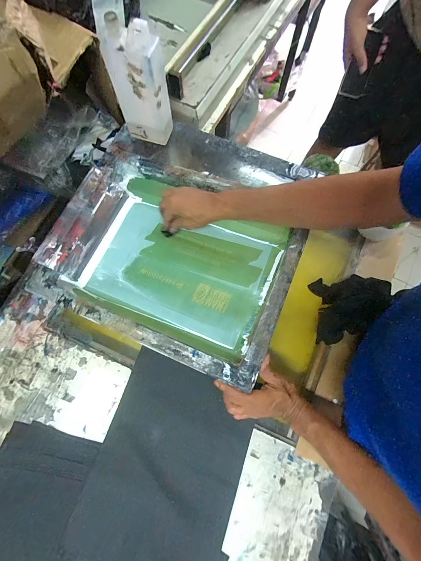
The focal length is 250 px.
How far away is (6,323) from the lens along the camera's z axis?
487 mm

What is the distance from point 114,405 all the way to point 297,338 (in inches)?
15.74

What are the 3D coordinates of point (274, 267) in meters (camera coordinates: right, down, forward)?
(0.123, -0.026, 0.474)

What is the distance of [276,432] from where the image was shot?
1.494 ft

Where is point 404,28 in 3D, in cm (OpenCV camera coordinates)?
(49.1, -63.8, 62.6)

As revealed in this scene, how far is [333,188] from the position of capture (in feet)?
1.203

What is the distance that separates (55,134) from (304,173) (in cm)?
63.8

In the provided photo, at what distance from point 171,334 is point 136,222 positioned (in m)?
0.256

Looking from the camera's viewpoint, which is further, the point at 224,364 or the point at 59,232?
the point at 59,232

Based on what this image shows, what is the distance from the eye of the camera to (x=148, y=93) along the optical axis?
48.6 cm

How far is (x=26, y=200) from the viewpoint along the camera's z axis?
66.5 centimetres

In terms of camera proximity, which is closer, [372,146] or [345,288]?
[345,288]

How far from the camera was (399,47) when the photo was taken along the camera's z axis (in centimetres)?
63.9

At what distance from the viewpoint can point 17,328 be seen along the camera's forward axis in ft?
1.601

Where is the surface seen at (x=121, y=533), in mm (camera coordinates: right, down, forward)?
(-144, 413, 402)

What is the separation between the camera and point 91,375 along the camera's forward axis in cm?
47.3

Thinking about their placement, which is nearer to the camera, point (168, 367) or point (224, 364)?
point (224, 364)

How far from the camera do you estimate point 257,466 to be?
437 millimetres

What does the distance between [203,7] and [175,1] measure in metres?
0.086

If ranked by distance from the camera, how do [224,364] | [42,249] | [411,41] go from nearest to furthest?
[224,364]
[42,249]
[411,41]

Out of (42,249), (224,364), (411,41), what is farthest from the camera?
(411,41)

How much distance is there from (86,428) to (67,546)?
0.163 metres

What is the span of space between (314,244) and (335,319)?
189 mm
